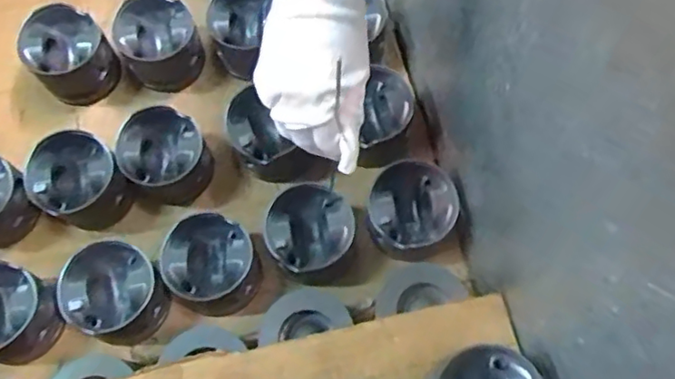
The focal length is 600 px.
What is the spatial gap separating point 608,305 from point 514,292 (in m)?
0.170

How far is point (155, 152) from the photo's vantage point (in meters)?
0.641

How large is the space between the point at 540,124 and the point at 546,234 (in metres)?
0.084

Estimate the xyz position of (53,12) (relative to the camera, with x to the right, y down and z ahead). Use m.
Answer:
(-0.311, -0.194, 0.663)

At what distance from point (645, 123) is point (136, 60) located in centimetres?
53.4

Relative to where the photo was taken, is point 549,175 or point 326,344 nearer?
point 549,175

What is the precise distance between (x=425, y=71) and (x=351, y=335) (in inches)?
11.76

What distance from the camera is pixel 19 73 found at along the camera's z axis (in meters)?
0.697

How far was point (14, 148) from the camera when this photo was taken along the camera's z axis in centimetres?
69.8

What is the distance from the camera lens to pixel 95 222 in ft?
2.178

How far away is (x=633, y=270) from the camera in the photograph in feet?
1.109

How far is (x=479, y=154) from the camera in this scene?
1.788 ft

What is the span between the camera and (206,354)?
52.7 centimetres

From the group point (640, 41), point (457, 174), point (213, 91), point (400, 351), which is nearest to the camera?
point (640, 41)

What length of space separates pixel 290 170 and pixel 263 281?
0.149 meters

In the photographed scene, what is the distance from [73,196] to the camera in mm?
626

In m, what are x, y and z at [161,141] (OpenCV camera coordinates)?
(-0.188, -0.051, 0.647)

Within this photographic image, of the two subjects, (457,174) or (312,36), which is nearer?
(312,36)

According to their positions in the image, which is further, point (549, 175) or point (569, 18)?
point (549, 175)

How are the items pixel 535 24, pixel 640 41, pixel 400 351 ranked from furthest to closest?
pixel 400 351, pixel 535 24, pixel 640 41

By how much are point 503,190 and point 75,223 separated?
45.0 centimetres

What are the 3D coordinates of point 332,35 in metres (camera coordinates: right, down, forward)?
(-0.003, -0.103, 0.407)

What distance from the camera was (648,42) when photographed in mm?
281
